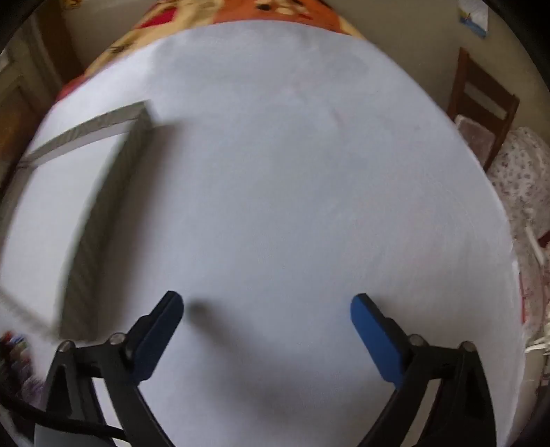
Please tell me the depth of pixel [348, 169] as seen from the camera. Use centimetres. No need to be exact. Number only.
18
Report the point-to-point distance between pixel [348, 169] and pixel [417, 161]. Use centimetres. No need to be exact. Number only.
10
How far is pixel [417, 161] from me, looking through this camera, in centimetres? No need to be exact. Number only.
19
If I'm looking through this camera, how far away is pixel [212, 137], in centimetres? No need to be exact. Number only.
20
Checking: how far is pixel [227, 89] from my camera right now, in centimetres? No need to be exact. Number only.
22
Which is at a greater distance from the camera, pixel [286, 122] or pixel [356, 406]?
pixel [286, 122]
